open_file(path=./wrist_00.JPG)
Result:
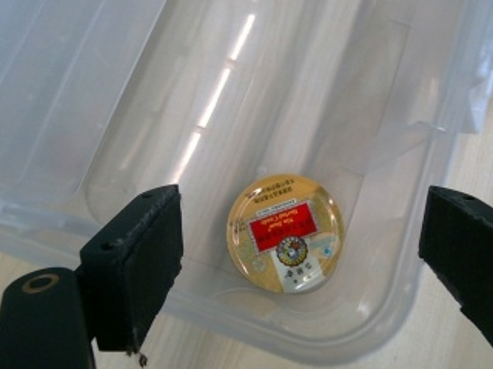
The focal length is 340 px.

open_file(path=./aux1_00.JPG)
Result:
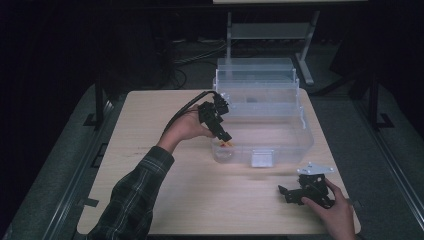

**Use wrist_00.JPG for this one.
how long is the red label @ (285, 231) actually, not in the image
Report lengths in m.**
~0.036 metres

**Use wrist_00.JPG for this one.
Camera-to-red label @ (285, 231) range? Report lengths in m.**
~0.199 metres

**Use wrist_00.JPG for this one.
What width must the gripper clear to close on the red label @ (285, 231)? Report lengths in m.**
~0.015 metres

